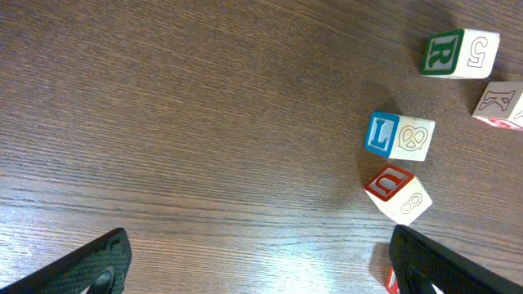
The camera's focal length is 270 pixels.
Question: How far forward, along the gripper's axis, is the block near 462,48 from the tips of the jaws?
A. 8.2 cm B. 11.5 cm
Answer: B

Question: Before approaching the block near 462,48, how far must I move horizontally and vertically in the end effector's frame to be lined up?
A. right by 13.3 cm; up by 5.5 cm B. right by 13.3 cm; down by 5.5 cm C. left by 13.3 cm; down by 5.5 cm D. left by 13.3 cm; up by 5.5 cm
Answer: A

